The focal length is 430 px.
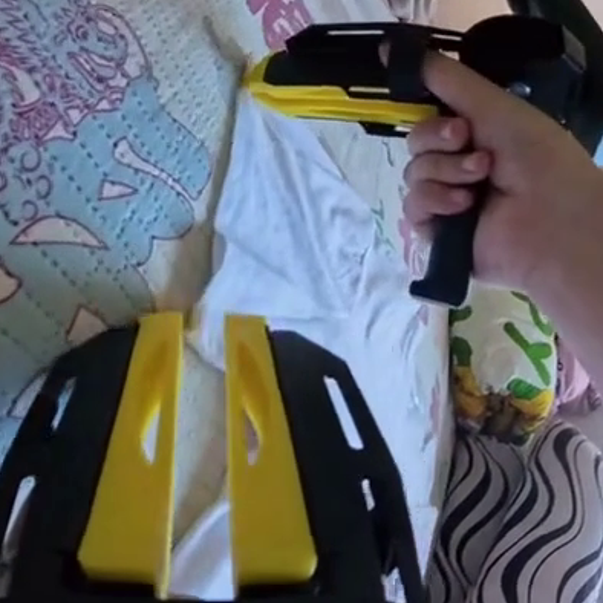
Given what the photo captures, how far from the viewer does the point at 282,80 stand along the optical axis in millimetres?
231

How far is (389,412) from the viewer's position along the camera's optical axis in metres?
0.458

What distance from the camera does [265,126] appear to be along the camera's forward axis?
256 millimetres

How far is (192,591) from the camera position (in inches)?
6.67

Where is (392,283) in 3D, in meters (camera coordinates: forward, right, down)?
(0.484, 0.103, -0.020)

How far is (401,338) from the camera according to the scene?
1.682ft

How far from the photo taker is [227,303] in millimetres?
214

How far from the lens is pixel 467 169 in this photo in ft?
0.638

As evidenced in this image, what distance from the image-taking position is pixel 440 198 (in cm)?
20.8

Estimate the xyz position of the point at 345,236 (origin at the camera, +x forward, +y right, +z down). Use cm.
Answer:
(37.0, 3.8, -5.5)

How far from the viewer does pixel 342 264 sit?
1.167ft
